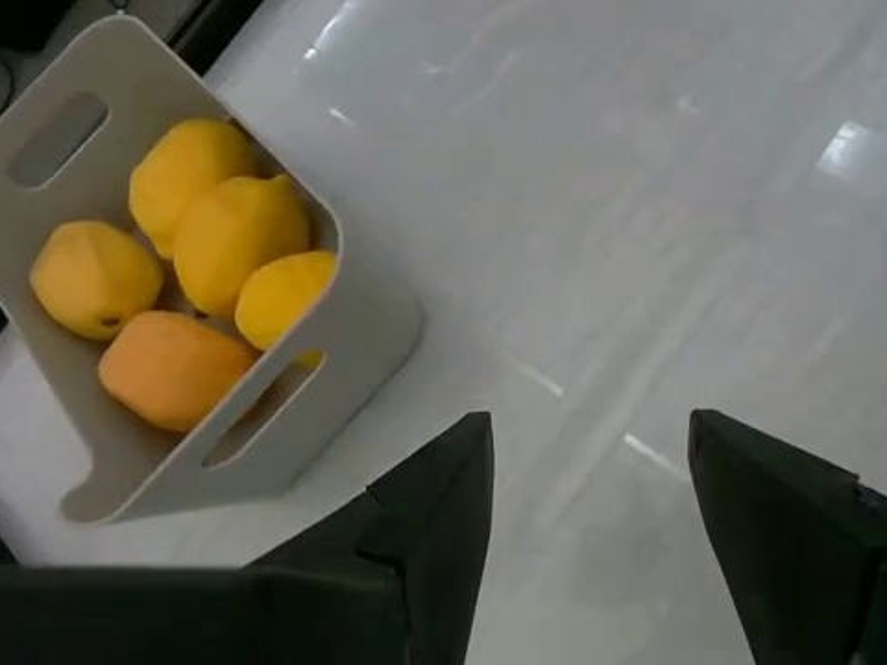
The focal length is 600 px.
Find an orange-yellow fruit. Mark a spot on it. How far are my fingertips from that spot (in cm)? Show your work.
Where the fingertips would meet: at (587, 443), depth ≈ 11.0 cm
Orange-yellow fruit: at (176, 362), depth ≈ 24.4 cm
Forward = object depth - fingertip depth = 24.4 - 11.0 = 13.4 cm
Right of the fingertips ≈ -15.6 cm
Down from the fingertips ≈ -0.9 cm
Straight-line distance = √(forward² + right² + down²) = √(13.4² + (-15.6)² + (-0.9)²) = 20.6 cm
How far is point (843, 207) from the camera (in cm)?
24.8
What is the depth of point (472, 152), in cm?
29.8
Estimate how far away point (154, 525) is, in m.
0.280
